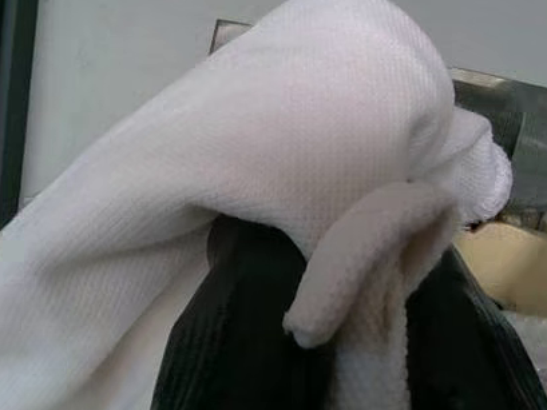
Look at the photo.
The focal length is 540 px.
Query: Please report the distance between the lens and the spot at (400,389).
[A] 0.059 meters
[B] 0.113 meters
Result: [A]
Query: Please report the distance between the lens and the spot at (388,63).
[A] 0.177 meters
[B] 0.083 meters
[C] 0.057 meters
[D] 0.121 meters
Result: [B]
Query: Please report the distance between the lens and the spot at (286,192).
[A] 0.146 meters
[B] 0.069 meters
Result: [B]
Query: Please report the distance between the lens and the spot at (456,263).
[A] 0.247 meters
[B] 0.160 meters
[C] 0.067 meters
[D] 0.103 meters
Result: [C]
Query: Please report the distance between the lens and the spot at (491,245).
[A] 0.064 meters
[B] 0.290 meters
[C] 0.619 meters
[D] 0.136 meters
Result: [C]
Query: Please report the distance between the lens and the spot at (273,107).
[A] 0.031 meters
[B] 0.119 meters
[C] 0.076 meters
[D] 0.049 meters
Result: [C]
